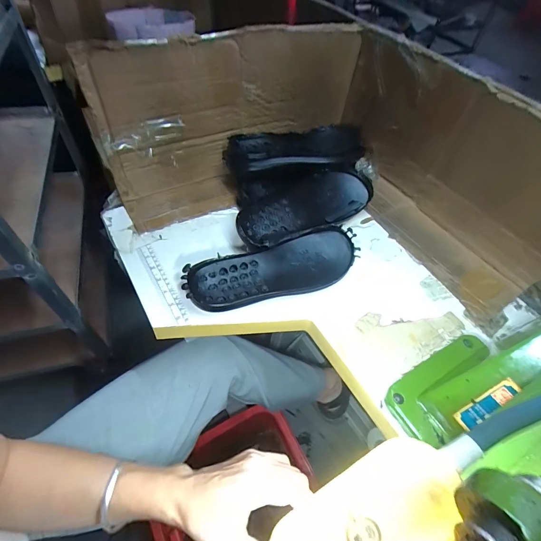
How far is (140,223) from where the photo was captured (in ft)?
1.927

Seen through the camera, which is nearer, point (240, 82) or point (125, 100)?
point (125, 100)

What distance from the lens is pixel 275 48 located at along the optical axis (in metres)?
0.561

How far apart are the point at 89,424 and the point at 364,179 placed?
62.3 centimetres

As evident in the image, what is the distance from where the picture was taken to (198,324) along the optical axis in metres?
0.462

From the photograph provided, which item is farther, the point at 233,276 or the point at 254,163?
the point at 254,163

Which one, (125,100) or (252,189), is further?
(252,189)

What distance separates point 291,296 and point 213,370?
205mm

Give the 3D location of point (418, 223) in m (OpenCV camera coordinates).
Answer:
(0.286, -0.091, 0.624)

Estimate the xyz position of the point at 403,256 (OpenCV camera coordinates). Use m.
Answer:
(0.241, -0.025, 0.588)

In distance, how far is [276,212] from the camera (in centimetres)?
56.6

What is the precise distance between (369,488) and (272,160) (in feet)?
1.821

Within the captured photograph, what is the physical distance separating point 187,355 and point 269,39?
1.823 feet

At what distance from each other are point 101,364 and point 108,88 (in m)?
0.867

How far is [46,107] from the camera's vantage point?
1.185 metres

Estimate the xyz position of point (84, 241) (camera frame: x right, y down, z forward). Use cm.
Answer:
(-76.6, -12.1, 133.6)

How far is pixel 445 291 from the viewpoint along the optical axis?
54.6cm

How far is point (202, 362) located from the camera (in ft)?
1.843

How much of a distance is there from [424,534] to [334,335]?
37.2 cm

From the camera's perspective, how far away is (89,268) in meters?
1.339

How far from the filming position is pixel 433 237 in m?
0.604

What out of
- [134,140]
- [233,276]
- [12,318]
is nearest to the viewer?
[233,276]

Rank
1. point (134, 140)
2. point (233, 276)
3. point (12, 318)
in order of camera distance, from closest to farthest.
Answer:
1. point (233, 276)
2. point (134, 140)
3. point (12, 318)
